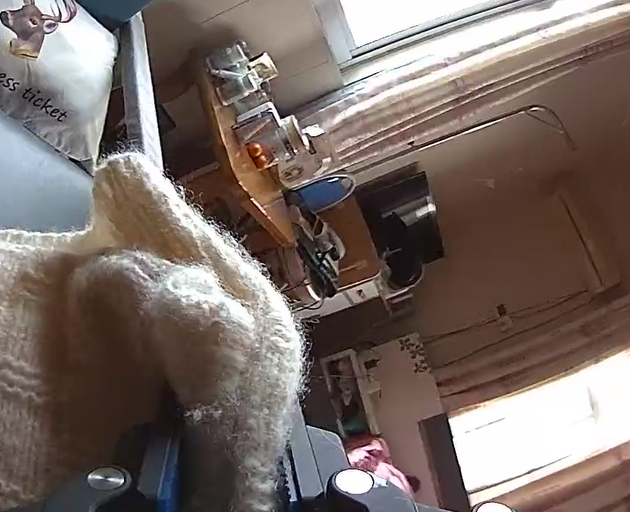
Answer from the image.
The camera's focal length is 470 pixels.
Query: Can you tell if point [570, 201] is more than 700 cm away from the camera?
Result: no
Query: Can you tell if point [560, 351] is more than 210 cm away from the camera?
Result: yes
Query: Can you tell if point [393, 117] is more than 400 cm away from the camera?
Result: no
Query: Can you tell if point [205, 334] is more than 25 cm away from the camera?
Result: no
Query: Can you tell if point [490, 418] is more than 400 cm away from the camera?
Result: no
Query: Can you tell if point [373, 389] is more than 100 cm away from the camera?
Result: yes
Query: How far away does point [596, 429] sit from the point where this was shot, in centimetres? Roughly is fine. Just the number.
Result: 253
